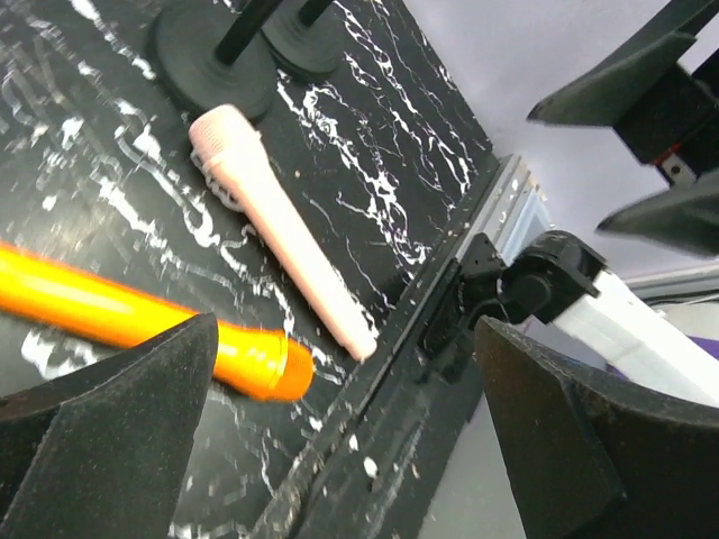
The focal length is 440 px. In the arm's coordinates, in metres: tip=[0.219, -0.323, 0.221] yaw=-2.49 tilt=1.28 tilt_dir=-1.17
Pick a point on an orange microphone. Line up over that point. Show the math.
Orange microphone: pixel (263, 364)
Spot straight below the gripper: (156, 369)
Gap right in the picture ~ 0.056 m
Gap up in the picture ~ 0.004 m
Picture right, in the arm's axes = (cos(yaw), sin(yaw)) = (cos(-2.49), sin(-2.49)) = (-0.795, -0.606)
Picture up, in the arm's axes = (-sin(yaw), cos(yaw)) = (0.606, -0.795)
Move = gap right * picture right + gap up * picture up = 0.056 * (-0.795, -0.606) + 0.004 * (0.606, -0.795) = (-0.042, -0.037) m
Target = tip + move = (0.219, -0.323) + (-0.042, -0.037) = (0.177, -0.360) m
Distance to move = sqrt((-0.042)**2 + (-0.037)**2) = 0.056 m
Already lined up (within 0.02 m)? 0.056 >= 0.02, so no
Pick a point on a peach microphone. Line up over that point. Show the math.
Peach microphone: pixel (226, 140)
Spot straight below the gripper: (156, 369)
Gap right in the picture ~ 0.012 m
Gap up in the picture ~ 0.161 m
Picture right, in the arm's axes = (cos(yaw), sin(yaw)) = (cos(-2.49), sin(-2.49)) = (-0.795, -0.606)
Picture up, in the arm's axes = (-sin(yaw), cos(yaw)) = (0.606, -0.795)
Move = gap right * picture right + gap up * picture up = 0.012 * (-0.795, -0.606) + 0.161 * (0.606, -0.795) = (0.088, -0.135) m
Target = tip + move = (0.219, -0.323) + (0.088, -0.135) = (0.307, -0.458) m
Distance to move = sqrt(0.088**2 + (-0.135)**2) = 0.161 m
Already lined up (within 0.02 m)? 0.161 >= 0.02, so no
